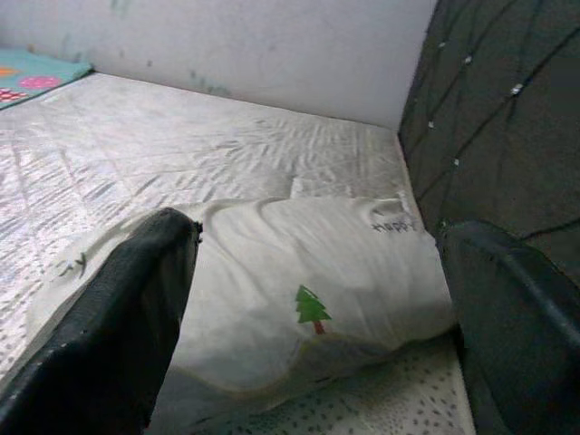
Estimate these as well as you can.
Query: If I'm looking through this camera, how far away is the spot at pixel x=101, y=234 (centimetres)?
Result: The camera is 46.5 centimetres from the spot at pixel x=101, y=234.
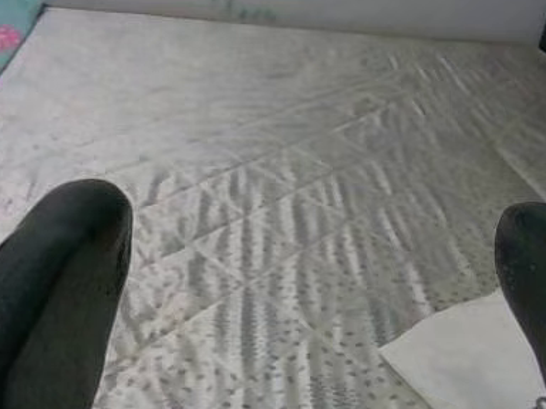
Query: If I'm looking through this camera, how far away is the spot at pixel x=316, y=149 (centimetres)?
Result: The camera is 91.4 centimetres from the spot at pixel x=316, y=149.
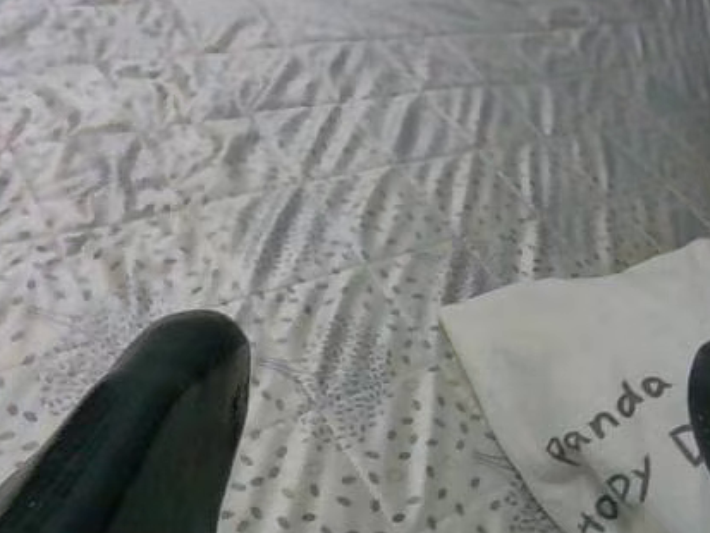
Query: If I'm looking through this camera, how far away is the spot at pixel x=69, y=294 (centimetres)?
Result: The camera is 47.7 centimetres from the spot at pixel x=69, y=294.
